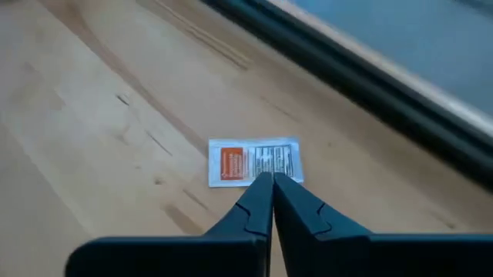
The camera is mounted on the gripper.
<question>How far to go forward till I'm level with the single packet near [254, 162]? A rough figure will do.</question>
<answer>5 centimeters</answer>
